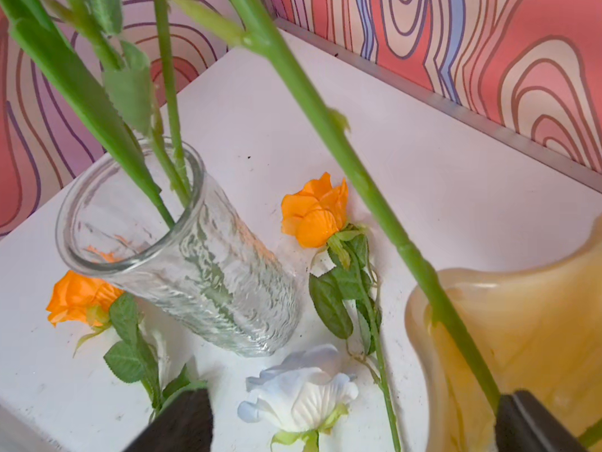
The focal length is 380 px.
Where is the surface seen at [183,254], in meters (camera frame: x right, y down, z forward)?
(-0.060, 0.013, 0.215)

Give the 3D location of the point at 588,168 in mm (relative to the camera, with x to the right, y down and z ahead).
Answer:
(316, -58, 365)

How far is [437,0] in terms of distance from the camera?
0.380m

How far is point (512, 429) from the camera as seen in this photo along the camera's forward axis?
2.95 inches

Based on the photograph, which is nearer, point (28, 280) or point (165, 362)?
point (165, 362)

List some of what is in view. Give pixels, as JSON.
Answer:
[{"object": "clear vase", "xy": [201, 263]}]

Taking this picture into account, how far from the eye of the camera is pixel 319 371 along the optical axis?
0.283m

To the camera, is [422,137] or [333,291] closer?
[333,291]

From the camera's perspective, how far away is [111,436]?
0.371m

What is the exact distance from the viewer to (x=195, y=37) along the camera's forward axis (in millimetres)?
596

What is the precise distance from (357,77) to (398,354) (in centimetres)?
33.6

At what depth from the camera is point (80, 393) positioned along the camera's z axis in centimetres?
39.8

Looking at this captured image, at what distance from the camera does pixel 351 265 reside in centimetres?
36.8

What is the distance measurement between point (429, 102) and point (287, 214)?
246 millimetres

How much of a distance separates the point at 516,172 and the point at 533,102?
78 mm

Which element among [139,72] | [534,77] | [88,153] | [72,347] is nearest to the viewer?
[139,72]

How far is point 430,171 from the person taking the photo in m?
0.401
